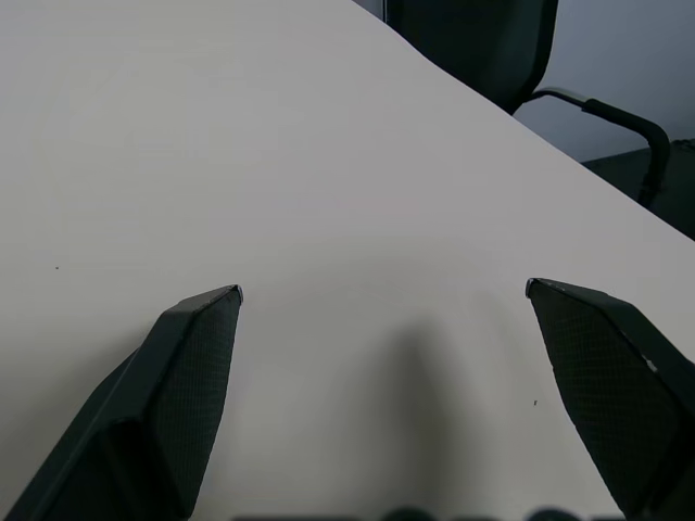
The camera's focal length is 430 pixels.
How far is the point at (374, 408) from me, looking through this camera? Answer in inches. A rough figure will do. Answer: About 4 inches
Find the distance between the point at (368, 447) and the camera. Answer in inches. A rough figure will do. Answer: About 4 inches
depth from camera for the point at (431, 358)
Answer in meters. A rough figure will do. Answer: About 0.12 meters
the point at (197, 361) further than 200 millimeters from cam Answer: No
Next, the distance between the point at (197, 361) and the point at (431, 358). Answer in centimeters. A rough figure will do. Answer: About 7 centimeters
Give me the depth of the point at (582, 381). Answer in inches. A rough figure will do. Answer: About 3 inches
